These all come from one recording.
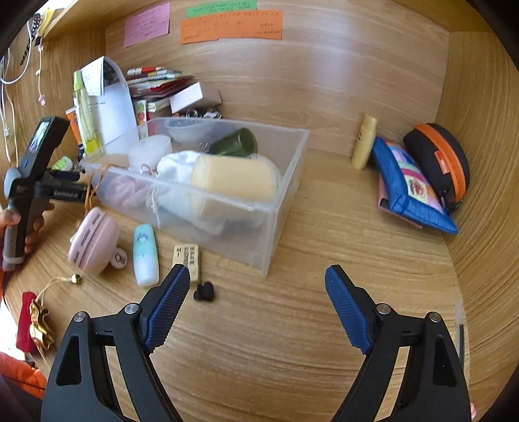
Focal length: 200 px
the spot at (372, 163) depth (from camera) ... 13.4 inches
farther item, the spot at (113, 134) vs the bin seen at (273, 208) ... The spot at (113, 134)
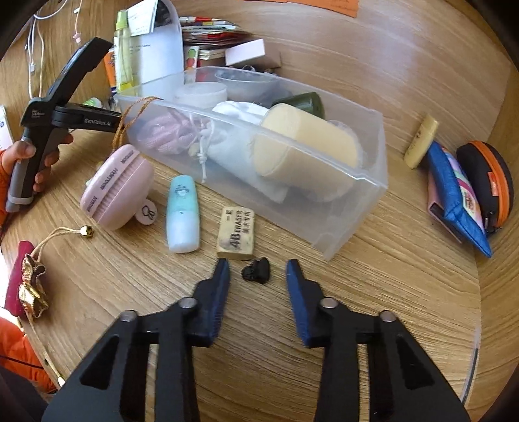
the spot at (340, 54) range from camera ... 9.2 inches
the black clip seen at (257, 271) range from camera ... 4.8 inches
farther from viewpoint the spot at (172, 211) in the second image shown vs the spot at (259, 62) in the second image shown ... The spot at (259, 62) in the second image shown
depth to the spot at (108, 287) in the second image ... 4.1 inches
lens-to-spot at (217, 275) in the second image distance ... 3.9 inches
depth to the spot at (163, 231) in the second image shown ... 5.6 inches
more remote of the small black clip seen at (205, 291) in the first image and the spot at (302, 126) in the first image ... The spot at (302, 126) in the first image
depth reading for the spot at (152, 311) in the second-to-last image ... 2.6 inches
